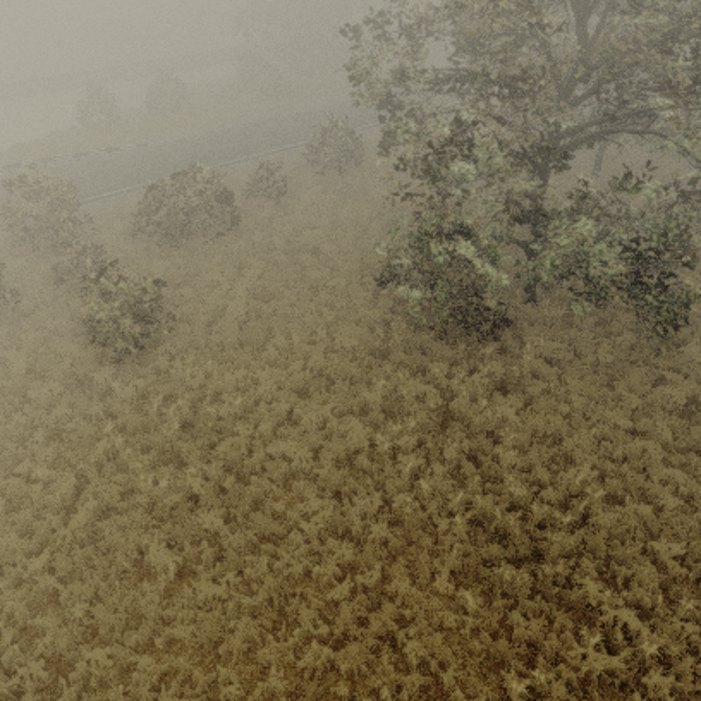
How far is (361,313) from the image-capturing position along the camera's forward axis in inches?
727

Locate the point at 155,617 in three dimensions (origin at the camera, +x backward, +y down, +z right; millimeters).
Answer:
(-10578, 4915, -3690)

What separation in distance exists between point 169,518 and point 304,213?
1613 cm

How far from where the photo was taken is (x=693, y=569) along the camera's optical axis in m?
11.7

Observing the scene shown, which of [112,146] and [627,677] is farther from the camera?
[112,146]

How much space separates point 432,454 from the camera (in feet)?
44.5

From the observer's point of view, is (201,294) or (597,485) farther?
(201,294)

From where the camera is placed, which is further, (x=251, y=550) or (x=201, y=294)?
(x=201, y=294)

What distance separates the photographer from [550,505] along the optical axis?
12.9 meters

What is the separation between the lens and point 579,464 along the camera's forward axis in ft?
44.1

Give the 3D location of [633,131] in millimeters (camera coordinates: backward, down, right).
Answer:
(-14854, -5893, 7436)

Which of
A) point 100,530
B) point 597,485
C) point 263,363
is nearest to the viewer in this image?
point 100,530

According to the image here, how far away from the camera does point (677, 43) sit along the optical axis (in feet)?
41.6

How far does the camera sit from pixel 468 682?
10.2 meters

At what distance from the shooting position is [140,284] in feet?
51.8

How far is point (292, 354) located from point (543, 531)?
793 cm

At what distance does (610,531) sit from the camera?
12.4 metres

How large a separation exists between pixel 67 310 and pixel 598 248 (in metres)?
17.3

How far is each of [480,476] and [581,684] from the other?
14.0 ft

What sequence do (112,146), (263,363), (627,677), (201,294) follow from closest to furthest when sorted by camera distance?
1. (627,677)
2. (263,363)
3. (201,294)
4. (112,146)
